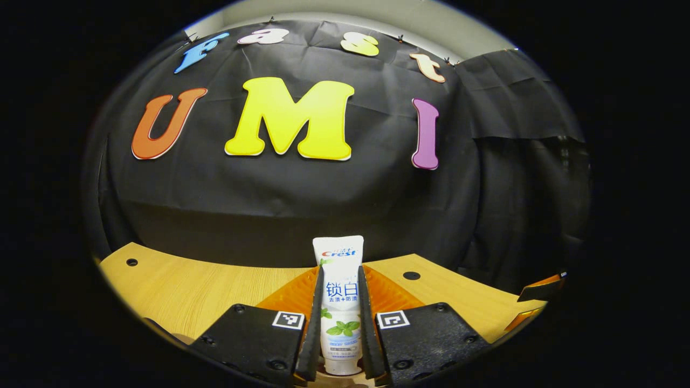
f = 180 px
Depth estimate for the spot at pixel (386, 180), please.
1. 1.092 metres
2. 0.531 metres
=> 2. 0.531 metres
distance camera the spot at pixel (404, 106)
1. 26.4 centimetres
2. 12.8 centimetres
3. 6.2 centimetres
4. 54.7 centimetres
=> 4. 54.7 centimetres
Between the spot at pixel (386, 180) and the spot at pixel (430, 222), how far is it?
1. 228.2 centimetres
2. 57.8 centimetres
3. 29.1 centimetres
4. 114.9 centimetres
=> 3. 29.1 centimetres
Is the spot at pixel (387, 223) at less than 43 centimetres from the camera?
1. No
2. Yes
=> 1. No
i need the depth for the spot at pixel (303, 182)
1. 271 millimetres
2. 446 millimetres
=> 2. 446 millimetres
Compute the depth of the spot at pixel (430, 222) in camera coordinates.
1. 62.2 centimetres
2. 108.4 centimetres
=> 1. 62.2 centimetres
